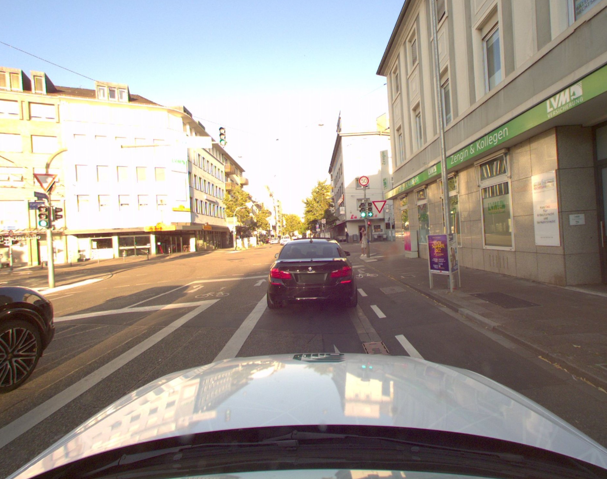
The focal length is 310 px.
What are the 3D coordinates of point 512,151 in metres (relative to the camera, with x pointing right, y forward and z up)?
(5.19, 7.55, 2.15)

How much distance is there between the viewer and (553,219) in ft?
20.8

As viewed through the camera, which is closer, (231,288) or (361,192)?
(231,288)

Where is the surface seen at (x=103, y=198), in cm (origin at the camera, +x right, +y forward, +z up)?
(-2074, 3334, 418)

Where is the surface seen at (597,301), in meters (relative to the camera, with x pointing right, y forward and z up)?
(4.82, 4.98, -1.00)

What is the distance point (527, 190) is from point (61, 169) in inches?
1525

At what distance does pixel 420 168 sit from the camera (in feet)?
46.2

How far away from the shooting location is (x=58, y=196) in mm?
31784

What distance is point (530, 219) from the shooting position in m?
7.07

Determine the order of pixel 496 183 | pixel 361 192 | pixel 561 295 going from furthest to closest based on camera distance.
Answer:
pixel 361 192
pixel 496 183
pixel 561 295

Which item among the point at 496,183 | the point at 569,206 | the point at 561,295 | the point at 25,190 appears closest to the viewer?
the point at 561,295

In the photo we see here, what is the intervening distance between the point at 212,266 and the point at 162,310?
10.6m

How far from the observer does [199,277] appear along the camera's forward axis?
12.6 meters

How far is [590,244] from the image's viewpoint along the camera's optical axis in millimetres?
6191

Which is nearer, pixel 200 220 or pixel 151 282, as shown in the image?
pixel 151 282

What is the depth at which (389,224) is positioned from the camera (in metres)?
47.0

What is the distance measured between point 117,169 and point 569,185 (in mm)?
37933

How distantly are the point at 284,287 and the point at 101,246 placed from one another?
37825mm

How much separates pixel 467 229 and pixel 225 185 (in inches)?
1922

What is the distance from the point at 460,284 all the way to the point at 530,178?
113 inches

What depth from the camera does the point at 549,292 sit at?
5.92 meters

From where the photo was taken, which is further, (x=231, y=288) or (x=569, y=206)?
(x=231, y=288)

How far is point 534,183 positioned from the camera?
686 centimetres
